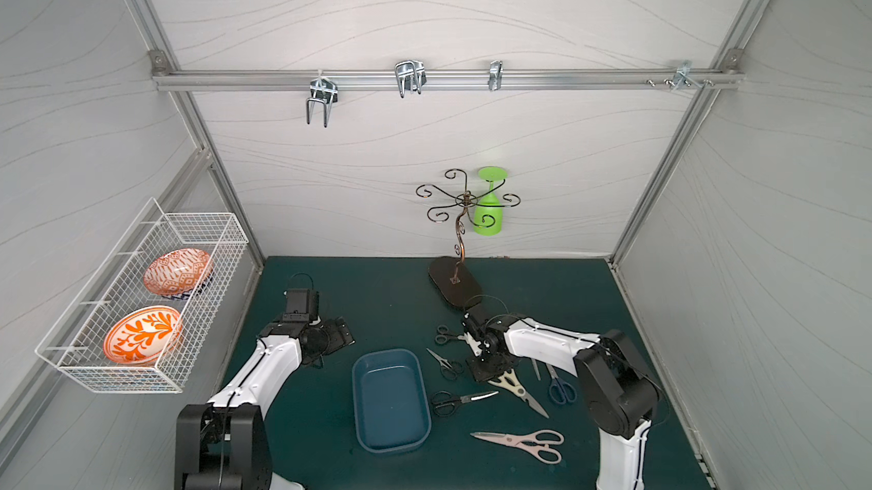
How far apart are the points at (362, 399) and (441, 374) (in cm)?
20.8
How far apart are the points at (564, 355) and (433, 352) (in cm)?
47.7
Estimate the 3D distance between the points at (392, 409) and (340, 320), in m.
0.26
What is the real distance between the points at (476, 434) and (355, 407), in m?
0.28
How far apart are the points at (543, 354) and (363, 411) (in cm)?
47.4
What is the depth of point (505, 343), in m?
0.71
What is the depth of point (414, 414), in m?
0.89
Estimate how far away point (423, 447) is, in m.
0.85
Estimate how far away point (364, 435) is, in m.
0.87
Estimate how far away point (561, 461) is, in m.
0.83
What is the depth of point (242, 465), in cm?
43.6
